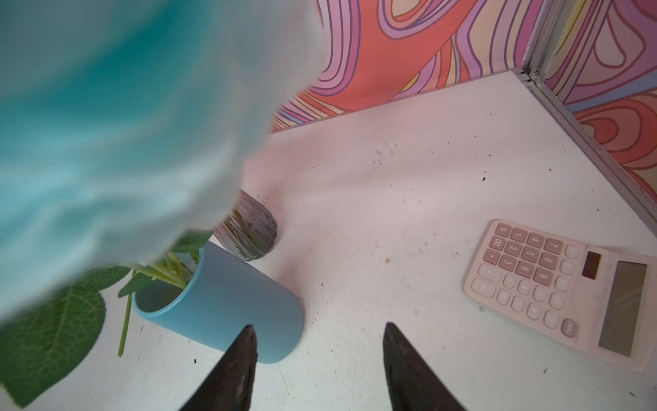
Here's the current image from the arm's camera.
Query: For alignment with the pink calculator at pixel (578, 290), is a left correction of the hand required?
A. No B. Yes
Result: A
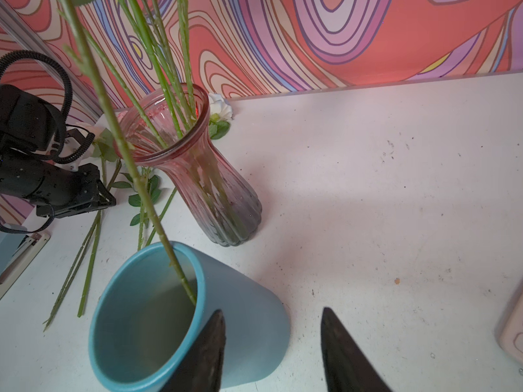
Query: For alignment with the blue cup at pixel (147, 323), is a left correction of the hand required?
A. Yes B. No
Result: A
